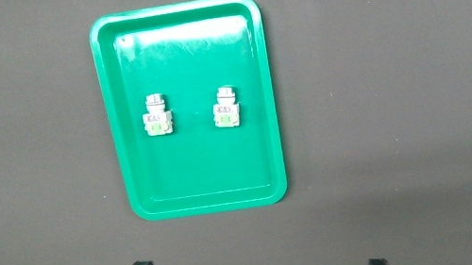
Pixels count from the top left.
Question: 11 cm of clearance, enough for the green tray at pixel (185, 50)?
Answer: No.

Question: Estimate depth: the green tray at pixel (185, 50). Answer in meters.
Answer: It's about 0.580 m away.

